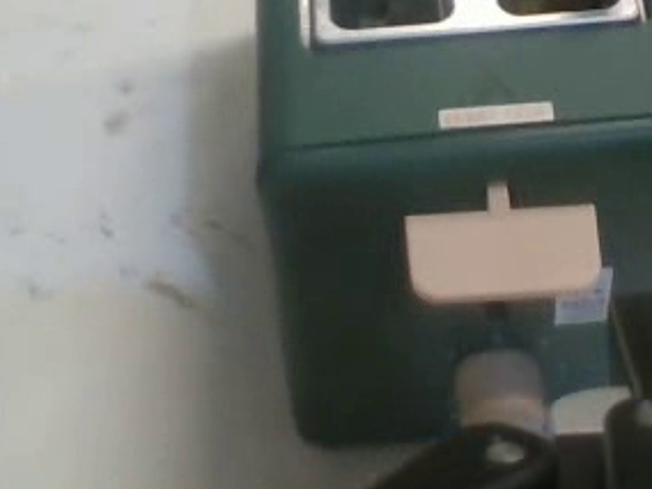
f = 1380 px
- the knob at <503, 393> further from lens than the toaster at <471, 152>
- yes
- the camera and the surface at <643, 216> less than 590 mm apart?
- yes
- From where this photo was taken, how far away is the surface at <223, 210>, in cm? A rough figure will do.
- around 55 cm
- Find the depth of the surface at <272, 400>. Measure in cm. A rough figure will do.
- around 49 cm
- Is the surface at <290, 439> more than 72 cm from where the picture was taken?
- no
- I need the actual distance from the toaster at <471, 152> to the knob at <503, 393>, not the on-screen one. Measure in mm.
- around 100 mm
